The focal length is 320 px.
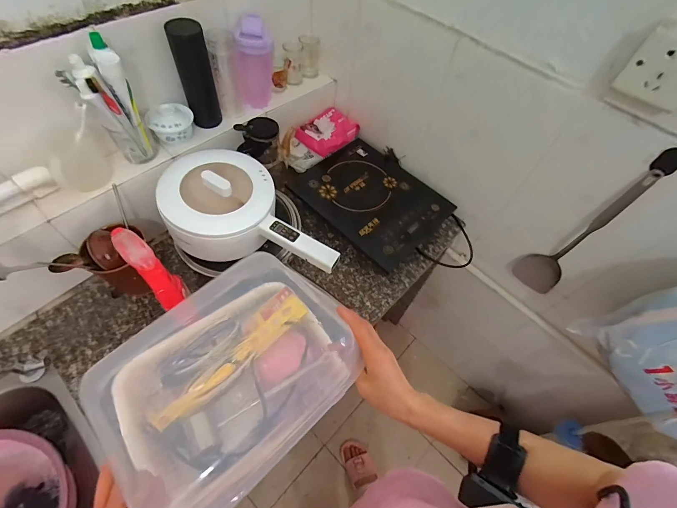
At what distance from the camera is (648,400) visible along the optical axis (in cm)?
58.9

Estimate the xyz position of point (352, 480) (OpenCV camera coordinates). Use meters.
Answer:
(0.055, 0.862, 1.227)

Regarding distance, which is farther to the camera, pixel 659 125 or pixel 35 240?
pixel 35 240

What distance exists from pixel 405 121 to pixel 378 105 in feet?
0.285

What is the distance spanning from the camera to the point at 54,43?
0.499 m

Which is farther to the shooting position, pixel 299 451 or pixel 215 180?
pixel 299 451

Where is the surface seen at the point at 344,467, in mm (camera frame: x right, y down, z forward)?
(22, 843, 1275)

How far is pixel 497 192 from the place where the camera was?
0.791 m

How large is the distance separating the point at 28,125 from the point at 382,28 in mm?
704

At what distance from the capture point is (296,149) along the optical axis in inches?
36.56

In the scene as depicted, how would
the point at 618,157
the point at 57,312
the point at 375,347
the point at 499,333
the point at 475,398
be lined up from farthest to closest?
the point at 475,398 > the point at 499,333 > the point at 57,312 > the point at 618,157 > the point at 375,347

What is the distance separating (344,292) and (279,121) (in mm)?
546

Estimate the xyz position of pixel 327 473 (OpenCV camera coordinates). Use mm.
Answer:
(-46, 883, 1298)

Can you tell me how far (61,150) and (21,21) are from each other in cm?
19.3

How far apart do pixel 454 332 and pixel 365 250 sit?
0.868 meters

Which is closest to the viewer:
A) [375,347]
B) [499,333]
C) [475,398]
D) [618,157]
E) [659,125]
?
[375,347]

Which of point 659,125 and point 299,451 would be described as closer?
point 659,125

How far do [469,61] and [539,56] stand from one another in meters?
0.126

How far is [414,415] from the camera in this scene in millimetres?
419

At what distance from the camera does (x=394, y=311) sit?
163.0 centimetres

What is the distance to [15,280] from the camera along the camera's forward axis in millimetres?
622

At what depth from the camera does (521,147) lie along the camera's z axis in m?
0.673

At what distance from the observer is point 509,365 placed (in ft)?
4.132
